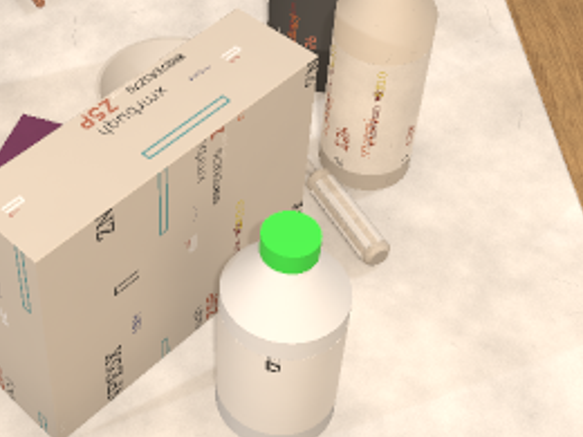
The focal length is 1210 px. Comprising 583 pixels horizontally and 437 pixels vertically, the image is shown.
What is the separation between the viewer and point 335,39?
2.481ft

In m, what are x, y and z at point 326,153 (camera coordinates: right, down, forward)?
(0.023, -0.043, 0.823)

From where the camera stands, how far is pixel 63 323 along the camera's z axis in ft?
2.008

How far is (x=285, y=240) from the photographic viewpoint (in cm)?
60.4

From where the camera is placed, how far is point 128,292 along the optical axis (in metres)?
0.648

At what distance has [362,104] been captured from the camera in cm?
76.9

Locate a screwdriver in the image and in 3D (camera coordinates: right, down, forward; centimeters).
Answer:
(348, 216), at (3.5, -0.2, 78.5)

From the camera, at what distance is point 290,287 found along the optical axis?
61.2 centimetres

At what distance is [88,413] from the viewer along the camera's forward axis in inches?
27.16

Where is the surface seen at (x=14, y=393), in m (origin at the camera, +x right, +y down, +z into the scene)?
(-0.157, 0.101, 0.689)

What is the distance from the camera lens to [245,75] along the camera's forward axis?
2.142ft
